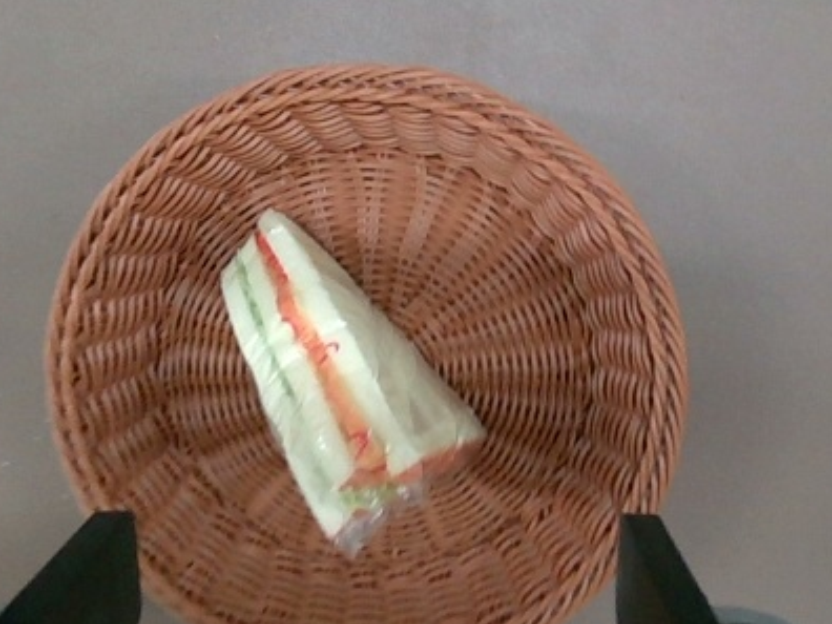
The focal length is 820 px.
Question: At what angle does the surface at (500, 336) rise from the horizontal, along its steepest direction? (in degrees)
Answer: 6

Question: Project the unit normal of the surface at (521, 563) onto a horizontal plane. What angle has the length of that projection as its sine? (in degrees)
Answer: 57

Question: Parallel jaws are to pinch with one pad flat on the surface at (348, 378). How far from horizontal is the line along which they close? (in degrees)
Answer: 47

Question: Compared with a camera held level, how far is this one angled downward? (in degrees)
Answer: 77

